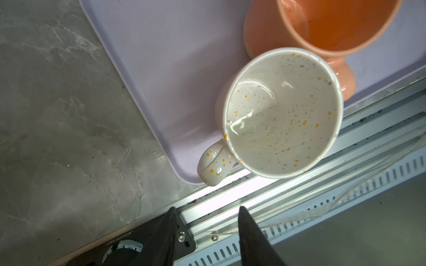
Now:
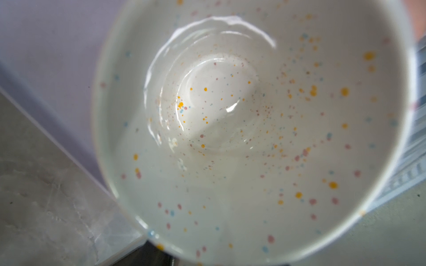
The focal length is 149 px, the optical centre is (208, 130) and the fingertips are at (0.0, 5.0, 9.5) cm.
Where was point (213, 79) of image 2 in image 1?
[252, 93]
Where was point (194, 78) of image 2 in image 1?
[243, 86]
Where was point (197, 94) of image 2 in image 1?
[239, 96]
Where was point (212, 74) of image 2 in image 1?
[253, 90]
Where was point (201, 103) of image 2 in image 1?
[239, 102]
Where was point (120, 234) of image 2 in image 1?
[161, 195]
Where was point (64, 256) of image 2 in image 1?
[115, 207]
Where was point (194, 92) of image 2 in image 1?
[239, 94]
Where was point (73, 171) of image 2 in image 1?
[143, 142]
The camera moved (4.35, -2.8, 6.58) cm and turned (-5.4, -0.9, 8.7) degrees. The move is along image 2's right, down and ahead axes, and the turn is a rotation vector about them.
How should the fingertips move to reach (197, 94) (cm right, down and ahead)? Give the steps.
Match in image 1: (239, 96)
Lens distortion: small
Corrected for the turn = (239, 96) rotated by (5.4, 0.9, -8.7) degrees = (236, 76)
Disparity in x = 236 − 197 = 39 px
Pixels from centre = 236 − 208 = 28 px
Depth = (focal length × move right − pixels from centre × move ahead) ÷ disparity = (149 × 4.35 − 28 × 6.58) ÷ 39 = (648.15 − 184.24) ÷ 39 = 463.91 ÷ 39 = 11.9 cm
Right of the camera ≈ -0.9 cm
Down from the camera ≈ -2.7 cm
From the fingertips = (right, down, depth) − fingertips = (-0.9, -2.7, 11.9) − (0.0, 5.0, 9.5) = (-0.9, -7.7, 2.4) cm
Between the fingers? no
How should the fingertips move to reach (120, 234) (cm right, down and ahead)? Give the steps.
Match in image 1: (161, 195)
Lens distortion: small
Corrected for the turn = (161, 195) rotated by (5.4, 0.9, -8.7) degrees = (174, 185)
Disparity in x = 174 − 120 = 54 px
Pixels from centre = 174 − 208 = -34 px
Depth = (focal length × move right − pixels from centre × move ahead) ÷ disparity = (149 × 4.35 − (-34) × 6.58) ÷ 54 = (648.15 − (-223.72)) ÷ 54 = 871.87 ÷ 54 = 16.1 cm
Right of the camera ≈ -9.5 cm
Down from the camera ≈ 10.5 cm
From the fingertips = (right, down, depth) − fingertips = (-9.5, 10.5, 16.1) − (0.0, 5.0, 9.5) = (-9.5, 5.5, 6.6) cm
Between the fingers? no
